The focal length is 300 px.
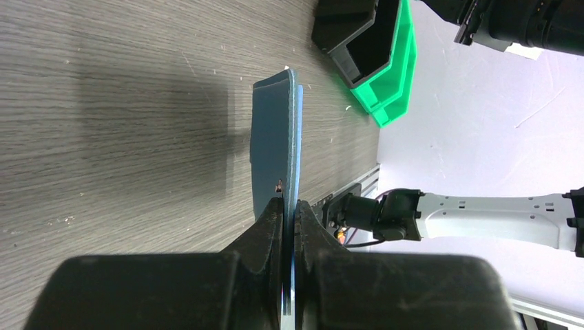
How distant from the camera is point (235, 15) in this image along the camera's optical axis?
253mm

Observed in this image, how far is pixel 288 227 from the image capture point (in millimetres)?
99

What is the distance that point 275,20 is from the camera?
0.999ft

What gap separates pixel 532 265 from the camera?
70.8cm

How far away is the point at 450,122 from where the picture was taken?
0.73 metres

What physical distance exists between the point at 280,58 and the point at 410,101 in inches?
21.64

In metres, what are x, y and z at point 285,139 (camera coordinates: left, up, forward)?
(0.003, 0.012, 0.126)

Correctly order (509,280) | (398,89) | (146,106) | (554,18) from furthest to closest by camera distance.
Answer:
1. (509,280)
2. (398,89)
3. (554,18)
4. (146,106)

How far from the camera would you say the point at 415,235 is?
49.6cm

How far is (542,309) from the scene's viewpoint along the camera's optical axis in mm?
701

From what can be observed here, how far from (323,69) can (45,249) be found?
372 mm

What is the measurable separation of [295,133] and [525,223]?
1.426ft

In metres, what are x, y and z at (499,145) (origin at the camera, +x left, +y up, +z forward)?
(-0.489, 0.051, 0.692)

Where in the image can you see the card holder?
(275, 137)

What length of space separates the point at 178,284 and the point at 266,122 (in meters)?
0.12

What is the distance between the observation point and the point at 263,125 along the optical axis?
15.3 centimetres

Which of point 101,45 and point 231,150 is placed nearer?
point 101,45

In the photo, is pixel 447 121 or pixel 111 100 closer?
pixel 111 100
